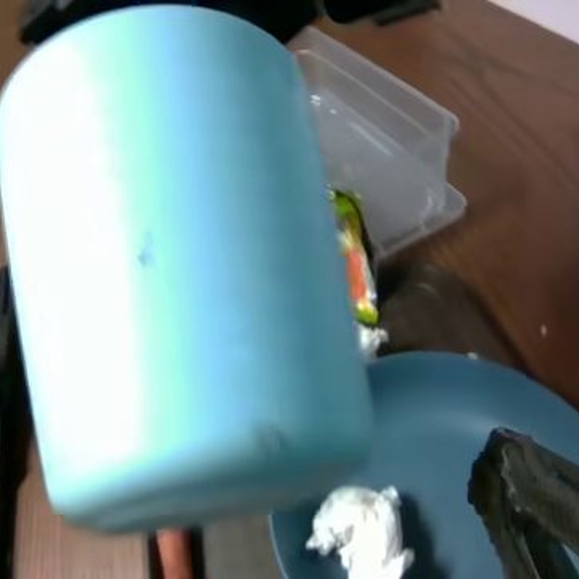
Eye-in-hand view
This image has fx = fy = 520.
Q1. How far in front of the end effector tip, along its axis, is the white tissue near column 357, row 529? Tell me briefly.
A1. 0.161 m in the pointing direction.

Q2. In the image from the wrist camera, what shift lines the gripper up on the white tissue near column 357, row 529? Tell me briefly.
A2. You'd go 0.090 m right and 0.201 m down.

